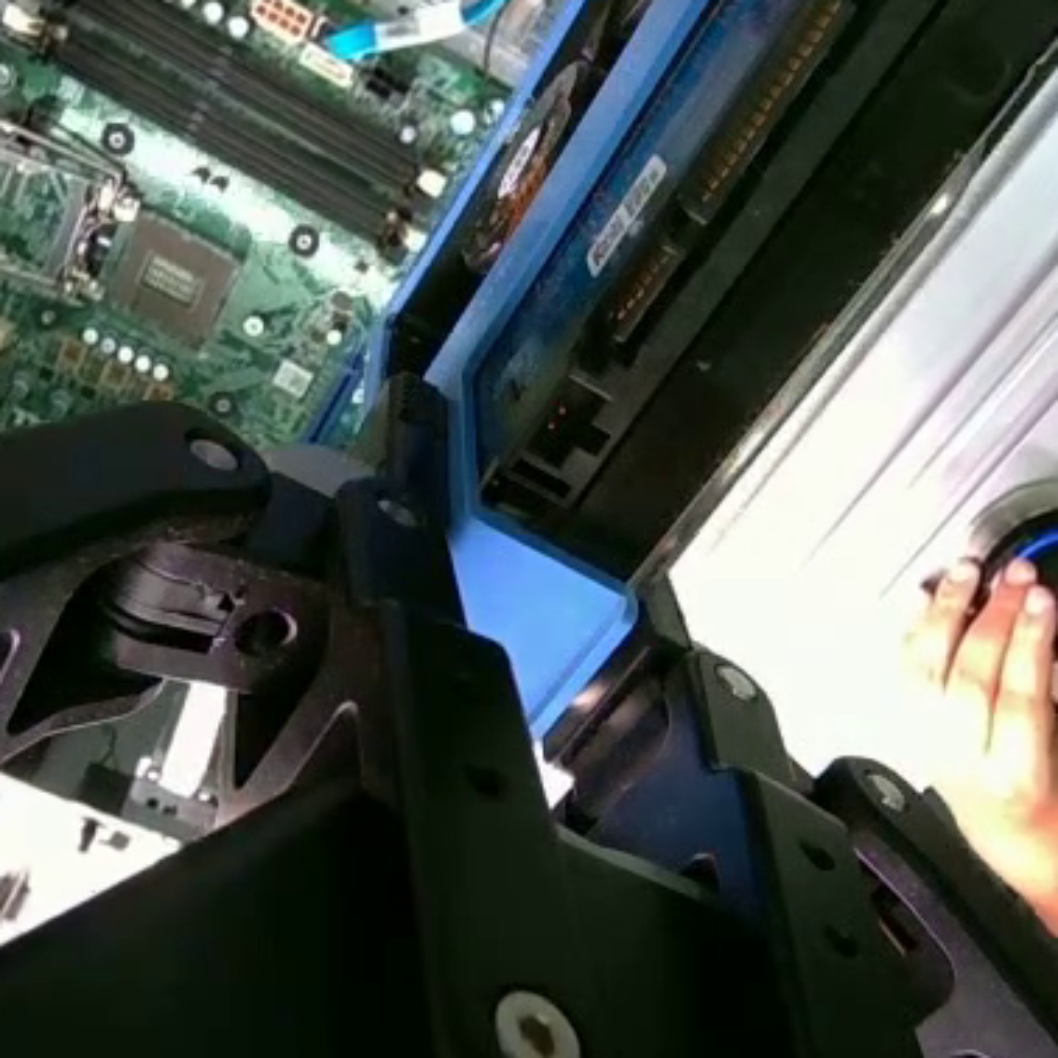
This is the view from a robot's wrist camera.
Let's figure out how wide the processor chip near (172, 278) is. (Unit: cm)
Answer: I'd say 4.0 centimetres.
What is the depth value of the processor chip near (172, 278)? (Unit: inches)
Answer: 16.6 inches from the camera.
